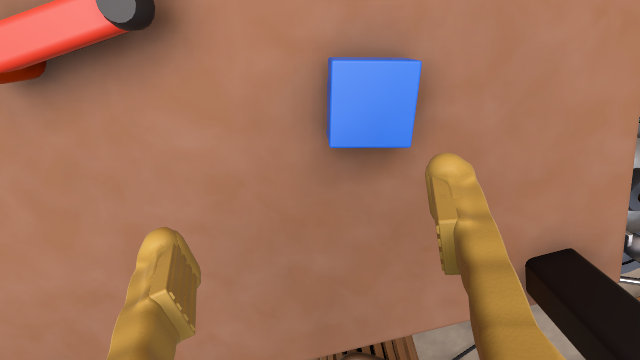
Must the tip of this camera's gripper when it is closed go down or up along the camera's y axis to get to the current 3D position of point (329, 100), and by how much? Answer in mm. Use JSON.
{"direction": "up", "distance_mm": 72}

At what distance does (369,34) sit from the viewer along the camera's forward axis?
0.230 m

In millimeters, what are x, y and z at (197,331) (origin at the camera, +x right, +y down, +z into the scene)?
(-131, 162, 341)

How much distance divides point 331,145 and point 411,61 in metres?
0.076

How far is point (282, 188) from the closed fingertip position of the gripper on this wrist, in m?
0.145

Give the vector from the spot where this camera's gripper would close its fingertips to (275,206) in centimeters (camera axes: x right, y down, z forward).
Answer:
(-3.4, 0.7, 14.9)

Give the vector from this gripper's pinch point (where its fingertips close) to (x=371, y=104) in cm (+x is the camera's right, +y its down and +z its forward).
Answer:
(4.1, -6.8, 8.3)

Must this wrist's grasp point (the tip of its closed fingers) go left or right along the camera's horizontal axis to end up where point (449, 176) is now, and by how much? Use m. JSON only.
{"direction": "right", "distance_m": 0.051}

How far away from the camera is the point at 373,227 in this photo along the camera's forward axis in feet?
0.974

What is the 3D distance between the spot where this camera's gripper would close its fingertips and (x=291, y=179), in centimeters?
14.1

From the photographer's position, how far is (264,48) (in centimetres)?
23.1

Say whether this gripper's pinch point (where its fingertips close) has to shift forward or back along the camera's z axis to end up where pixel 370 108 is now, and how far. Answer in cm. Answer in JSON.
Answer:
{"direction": "forward", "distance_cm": 8.4}

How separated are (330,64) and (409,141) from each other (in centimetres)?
7.8

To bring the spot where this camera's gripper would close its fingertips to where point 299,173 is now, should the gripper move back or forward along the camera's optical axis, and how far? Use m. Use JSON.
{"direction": "forward", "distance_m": 0.137}

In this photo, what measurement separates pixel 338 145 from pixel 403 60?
70 millimetres

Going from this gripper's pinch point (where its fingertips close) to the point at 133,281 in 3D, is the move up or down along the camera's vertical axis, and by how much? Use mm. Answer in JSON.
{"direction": "down", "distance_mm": 19}

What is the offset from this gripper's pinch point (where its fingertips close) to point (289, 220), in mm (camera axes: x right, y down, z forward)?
(-22, 20, 155)

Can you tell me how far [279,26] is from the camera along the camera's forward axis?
0.225 meters

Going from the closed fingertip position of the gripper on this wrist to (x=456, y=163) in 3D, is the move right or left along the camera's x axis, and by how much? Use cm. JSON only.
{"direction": "right", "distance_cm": 5.4}

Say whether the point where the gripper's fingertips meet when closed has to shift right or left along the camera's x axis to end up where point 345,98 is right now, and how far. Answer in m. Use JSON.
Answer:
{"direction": "right", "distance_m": 0.023}
